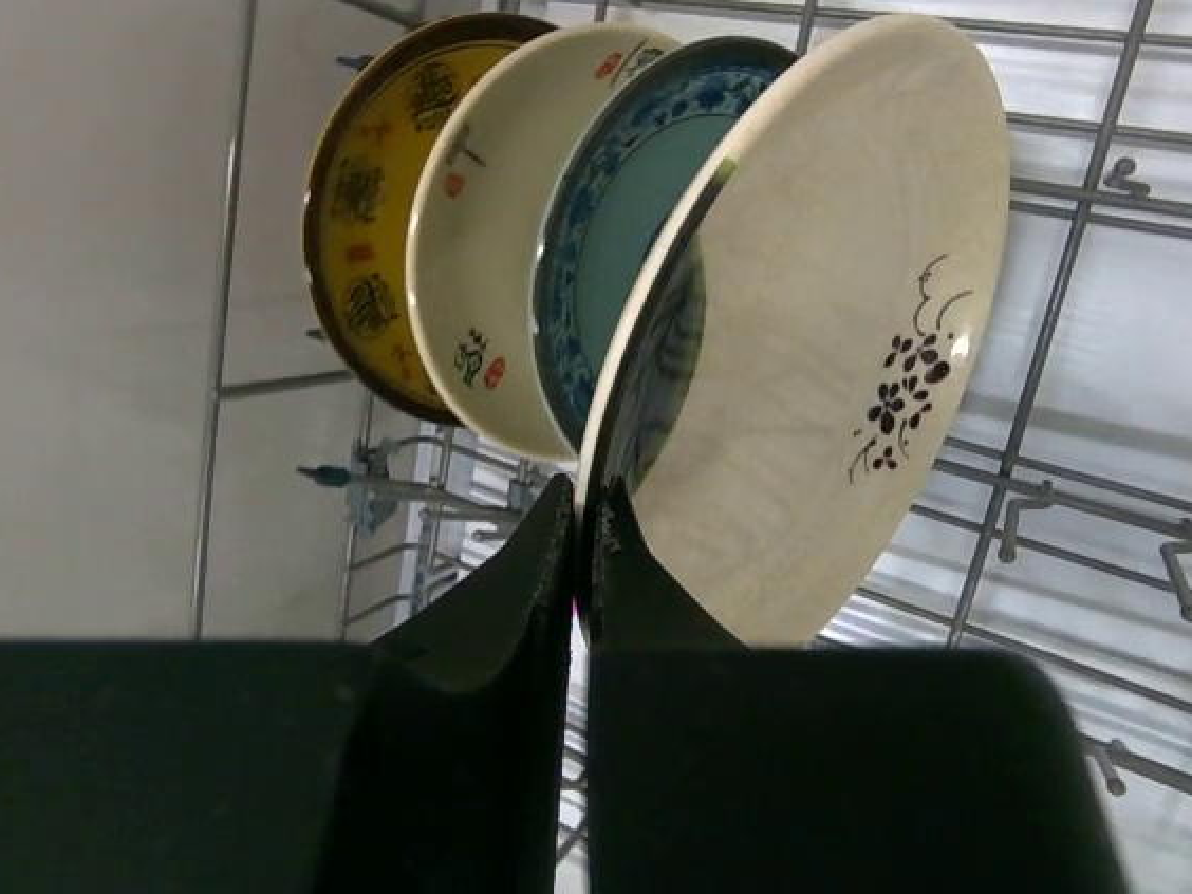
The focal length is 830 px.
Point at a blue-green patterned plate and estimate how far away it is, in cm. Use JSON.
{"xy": [660, 127], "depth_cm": 25.2}
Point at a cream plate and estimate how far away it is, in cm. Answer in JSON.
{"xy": [506, 142], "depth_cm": 26.2}
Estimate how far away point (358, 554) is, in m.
0.408
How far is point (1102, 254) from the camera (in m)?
0.299
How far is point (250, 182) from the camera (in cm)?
29.3
